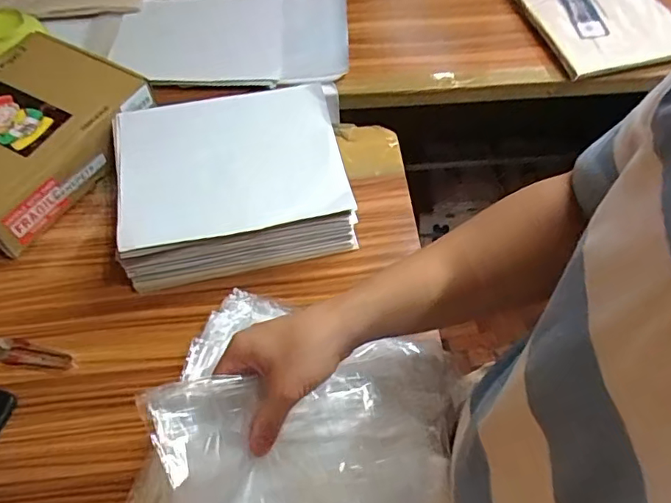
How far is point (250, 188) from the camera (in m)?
0.604
